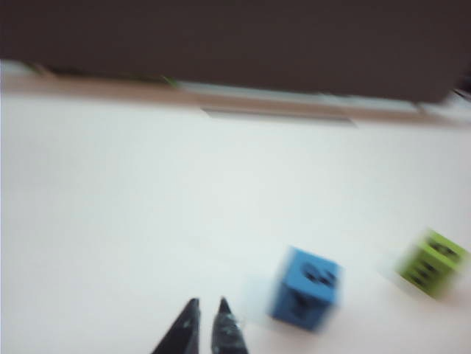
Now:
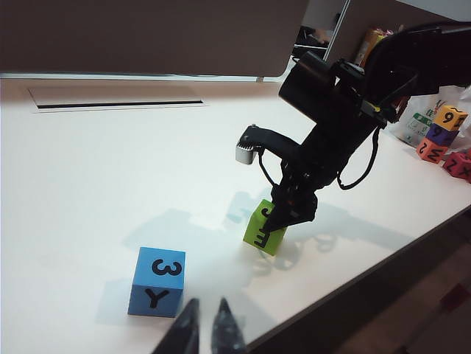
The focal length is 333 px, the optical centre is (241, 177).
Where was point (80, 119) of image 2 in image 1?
[236, 124]
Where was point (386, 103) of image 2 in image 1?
moved
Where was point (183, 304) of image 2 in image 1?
[328, 324]
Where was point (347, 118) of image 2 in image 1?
moved
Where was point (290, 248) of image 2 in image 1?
[460, 295]
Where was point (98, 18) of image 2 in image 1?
[266, 35]
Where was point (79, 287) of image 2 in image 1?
[225, 274]
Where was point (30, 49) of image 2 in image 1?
[204, 61]
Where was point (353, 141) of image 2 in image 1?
moved
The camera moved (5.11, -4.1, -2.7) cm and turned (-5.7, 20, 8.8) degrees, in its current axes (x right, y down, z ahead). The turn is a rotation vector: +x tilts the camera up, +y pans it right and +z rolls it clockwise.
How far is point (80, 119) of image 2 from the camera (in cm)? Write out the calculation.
Same point in image 1: (236, 124)
Lens distortion: small
With the camera's turn undone = (236, 124) rotated by (5.7, -20, -8.8) degrees = (101, 95)
Disparity in y = 95 - 119 = -24 px
Pixels from centre = 95 - 177 = -82 px
Depth = (focal length * move down - pixels from centre * move ahead) / disparity = (333 * (-4.1) - (-82) * (-2.7)) / (-24) = (-1365.3 - 221.4) / (-24) = -1586.7 / (-24) = 66.1 cm
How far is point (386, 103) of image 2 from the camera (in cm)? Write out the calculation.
Same point in image 1: it moved, so can't triangulate
Estimated depth ~ 35.0 cm
